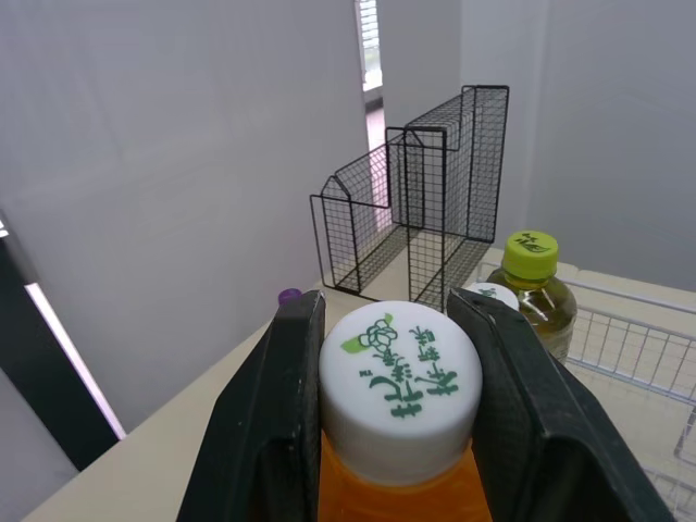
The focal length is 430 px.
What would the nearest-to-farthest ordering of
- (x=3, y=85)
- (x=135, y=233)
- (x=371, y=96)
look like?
(x=3, y=85), (x=135, y=233), (x=371, y=96)

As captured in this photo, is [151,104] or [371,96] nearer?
[151,104]

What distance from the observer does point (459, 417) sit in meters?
0.069

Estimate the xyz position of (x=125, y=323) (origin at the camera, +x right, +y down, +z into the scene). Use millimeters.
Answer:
(-362, 100, 683)

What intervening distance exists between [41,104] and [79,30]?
4.09 inches

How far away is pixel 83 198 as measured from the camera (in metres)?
0.581

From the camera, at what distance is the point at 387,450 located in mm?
70

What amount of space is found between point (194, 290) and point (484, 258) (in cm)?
52.8

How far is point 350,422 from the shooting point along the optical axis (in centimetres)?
7.0

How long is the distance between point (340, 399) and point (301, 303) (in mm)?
22

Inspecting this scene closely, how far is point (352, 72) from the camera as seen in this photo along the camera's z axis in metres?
0.925

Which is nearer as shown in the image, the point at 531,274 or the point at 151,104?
the point at 531,274

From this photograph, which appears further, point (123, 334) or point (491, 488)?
point (123, 334)

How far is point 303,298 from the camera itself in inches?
3.51

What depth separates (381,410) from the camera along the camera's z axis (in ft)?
0.229

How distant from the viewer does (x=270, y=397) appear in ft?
0.201

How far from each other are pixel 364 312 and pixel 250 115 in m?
0.741

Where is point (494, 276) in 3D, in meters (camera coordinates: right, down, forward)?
(0.092, 0.010, 0.272)

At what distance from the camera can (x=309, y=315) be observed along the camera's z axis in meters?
0.080

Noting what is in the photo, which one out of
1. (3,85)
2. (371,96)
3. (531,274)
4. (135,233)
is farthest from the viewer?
(371,96)

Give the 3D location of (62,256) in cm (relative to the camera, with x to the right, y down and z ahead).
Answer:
(-39.6, -0.7, 58.2)

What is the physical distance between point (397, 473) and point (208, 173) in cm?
72.0

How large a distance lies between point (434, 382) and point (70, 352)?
699 mm
